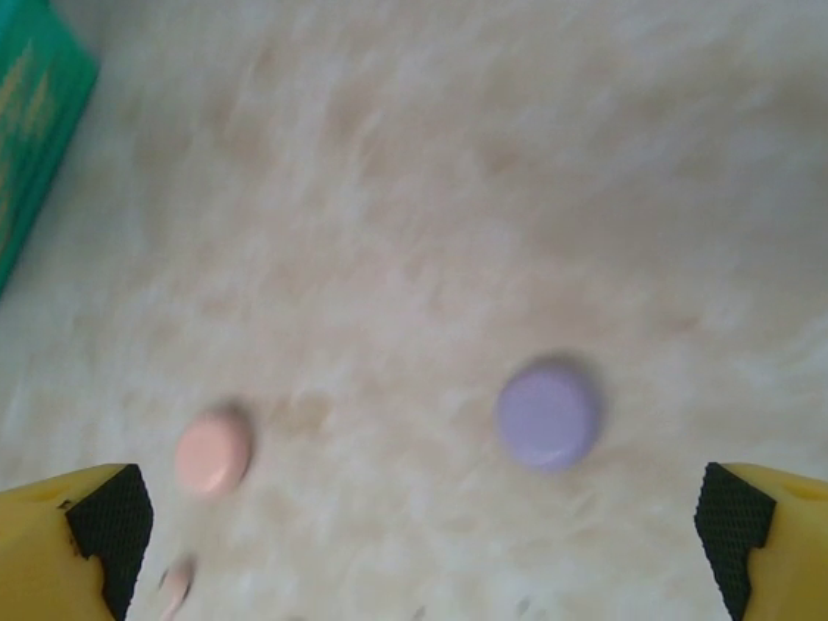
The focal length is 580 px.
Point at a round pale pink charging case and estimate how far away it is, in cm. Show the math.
Location: (213, 448)
Edge pixels: (213, 411), (213, 496)
Span in pixels = 496 - 411 = 85 px
Physical span ≈ 5.0 cm
Depth = focal length · physical span / span in pixels = 580 · 5.0 / 85 = 34.1 cm
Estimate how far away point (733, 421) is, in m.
0.258
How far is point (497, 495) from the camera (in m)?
0.287
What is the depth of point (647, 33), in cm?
34.5
